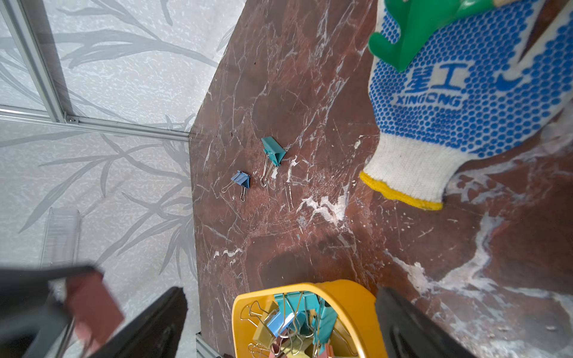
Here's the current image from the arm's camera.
Compared with the jaws, is the blue-dotted white glove on the left or the right? Use a full sentence.
The blue-dotted white glove is positioned to the gripper's right.

Check the distance from my fingertips to the yellow tray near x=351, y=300. Measure in mm. Use a full sentence.
From the fingertips, the distance to the yellow tray comes to 111 millimetres.

How far forward along the gripper's axis does the blue-dotted white glove sit relative to the gripper's fingertips? Measure in mm. Use a full sentence.
In the pointing direction, the distance still to close between the jaws and the blue-dotted white glove is 90 millimetres.

